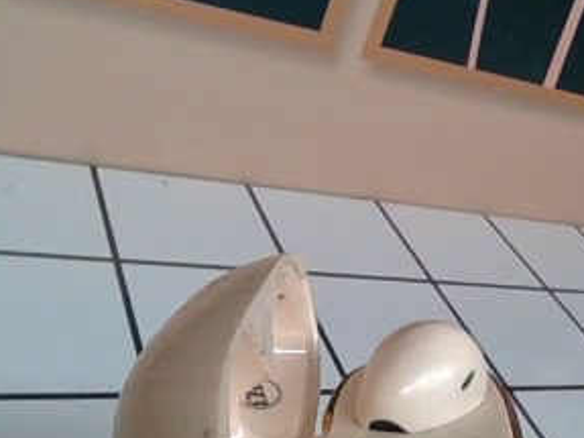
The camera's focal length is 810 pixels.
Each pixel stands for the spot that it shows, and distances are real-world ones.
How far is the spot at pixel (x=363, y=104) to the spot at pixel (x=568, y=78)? 6.4 in
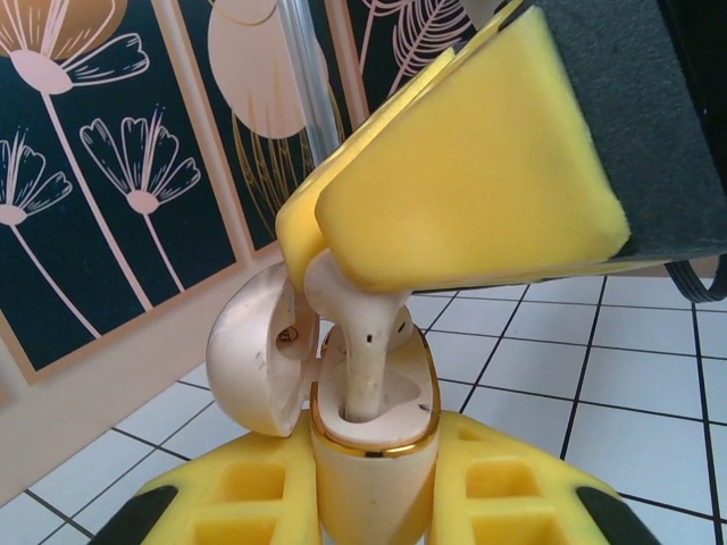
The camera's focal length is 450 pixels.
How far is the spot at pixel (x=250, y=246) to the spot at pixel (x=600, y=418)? 21.7 in
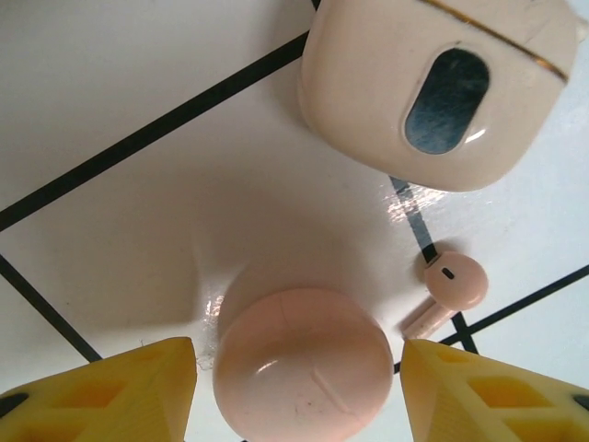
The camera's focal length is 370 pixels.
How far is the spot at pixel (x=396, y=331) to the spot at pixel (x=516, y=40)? 3.3 in
